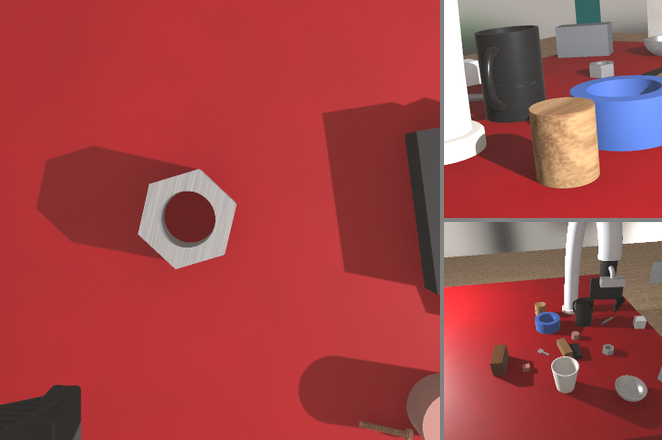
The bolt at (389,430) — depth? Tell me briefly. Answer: Depth: 26.8 centimeters.
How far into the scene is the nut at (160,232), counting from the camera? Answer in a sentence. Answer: It's roughly 24.8 centimeters from the lens.
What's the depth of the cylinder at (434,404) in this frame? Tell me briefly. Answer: About 24.8 centimeters from the camera.
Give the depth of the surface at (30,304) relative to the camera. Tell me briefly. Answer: 27.2 centimeters.
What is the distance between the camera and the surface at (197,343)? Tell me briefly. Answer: Maybe 27.1 centimeters.
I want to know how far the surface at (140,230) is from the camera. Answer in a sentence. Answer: It's 24.8 centimeters away.
